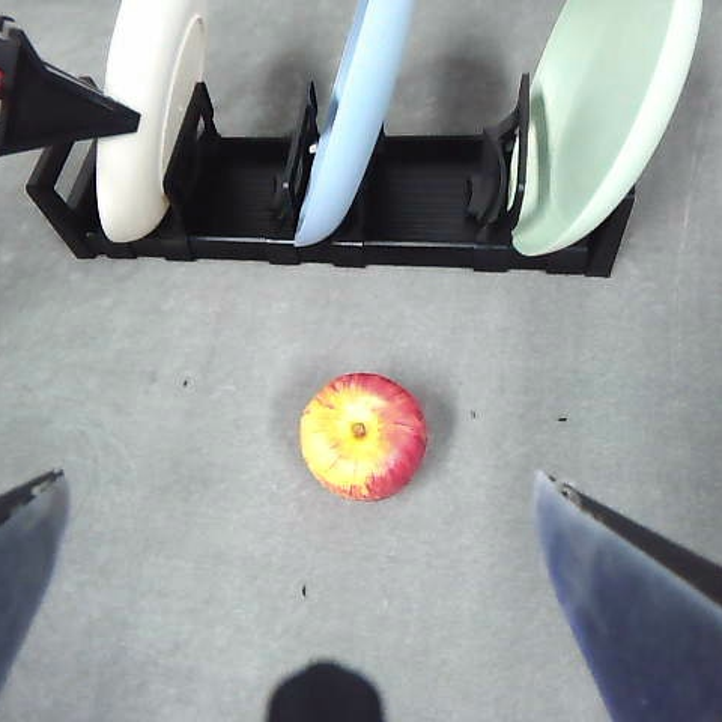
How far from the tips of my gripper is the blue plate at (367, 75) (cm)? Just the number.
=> 27.5
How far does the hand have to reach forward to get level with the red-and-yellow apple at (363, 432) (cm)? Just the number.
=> 21.4
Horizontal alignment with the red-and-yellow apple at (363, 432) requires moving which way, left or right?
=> right
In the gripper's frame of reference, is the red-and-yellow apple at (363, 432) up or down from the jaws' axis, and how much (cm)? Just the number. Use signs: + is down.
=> 9.8
